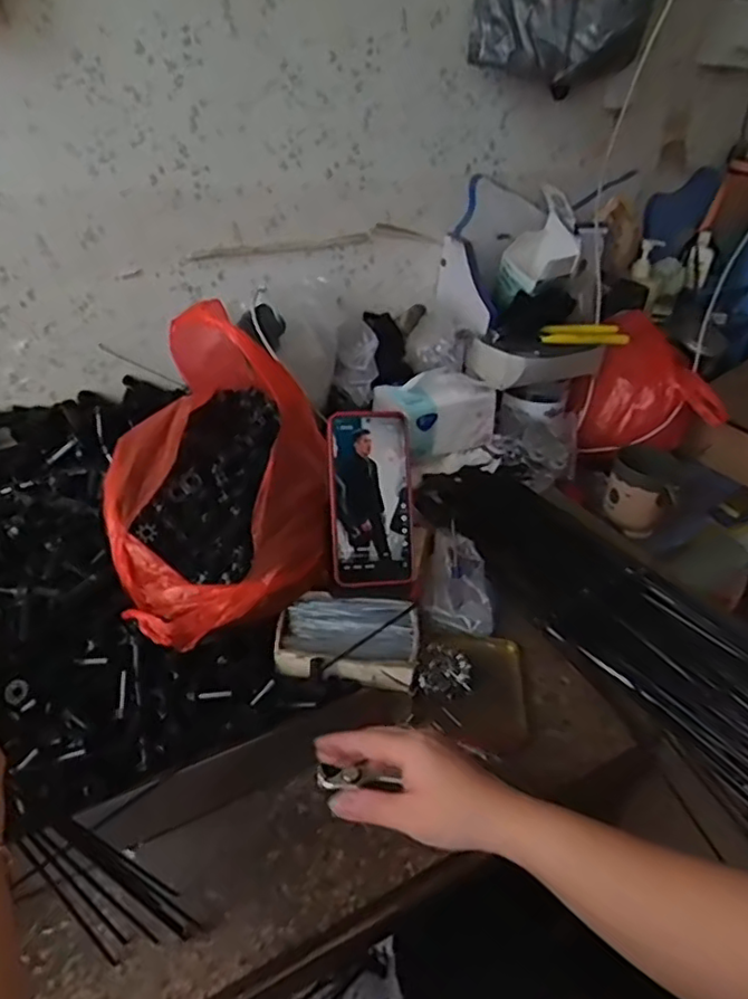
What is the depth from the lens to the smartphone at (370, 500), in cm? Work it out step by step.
Edges: (368, 411), (373, 588)
Real size across the line of sight ≈ 16.8 cm
Apparent size = √((373 − 368)² + (588 − 411)²) = 177 px
Focal length ≈ 680 px
Depth = focal length × real size ÷ apparent size = 680 × 16.8 ÷ 177 = 64.5 cm
